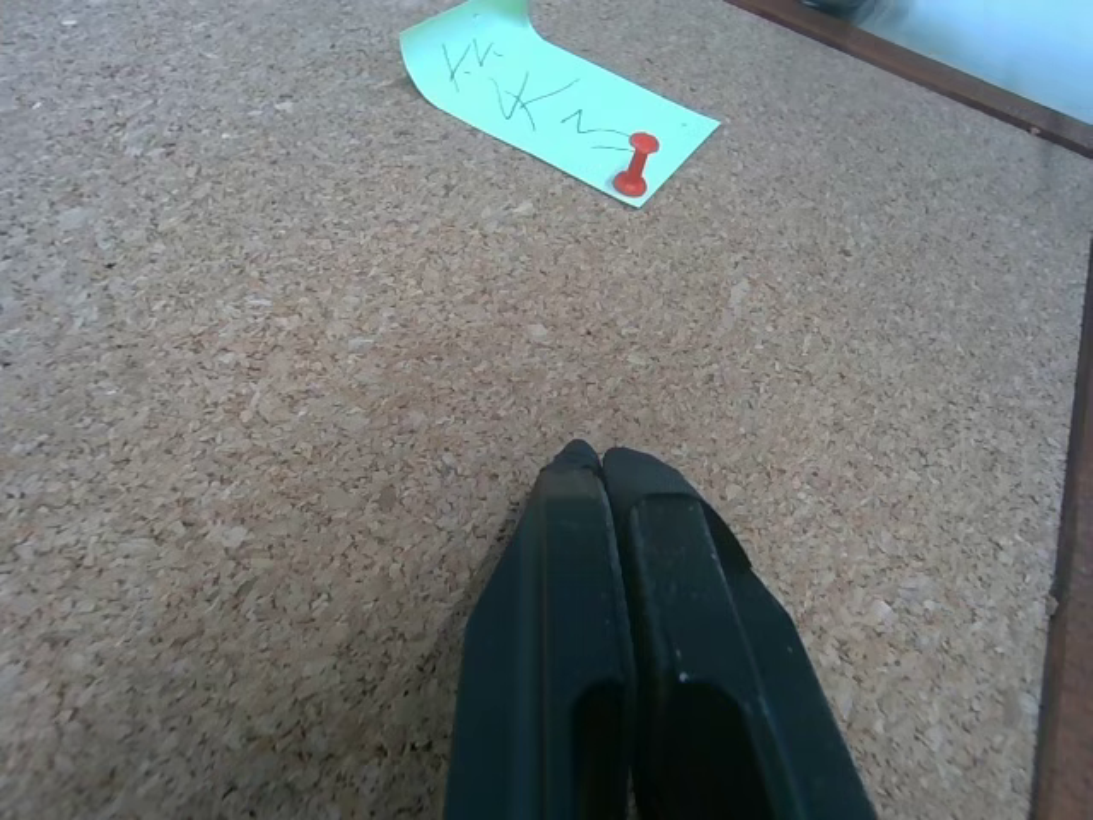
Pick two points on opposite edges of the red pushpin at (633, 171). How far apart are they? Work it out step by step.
Physical span: about 1.5 cm
Endpoints: (626, 195), (645, 131)
Apparent span = sqrt((645 - 626)^2 + (195 - 131)^2) = 67 px
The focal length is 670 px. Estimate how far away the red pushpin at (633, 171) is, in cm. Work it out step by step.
Distance = focal length * physical span / apparent span = 670 * 1.5 / 67 = 15.0 cm
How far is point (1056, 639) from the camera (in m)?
0.105
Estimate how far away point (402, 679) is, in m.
0.085
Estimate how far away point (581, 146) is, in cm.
16.3
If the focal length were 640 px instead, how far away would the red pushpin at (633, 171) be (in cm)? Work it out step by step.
Distance = focal length * physical span / apparent span = 640 * 1.5 / 67 = 14.3 cm
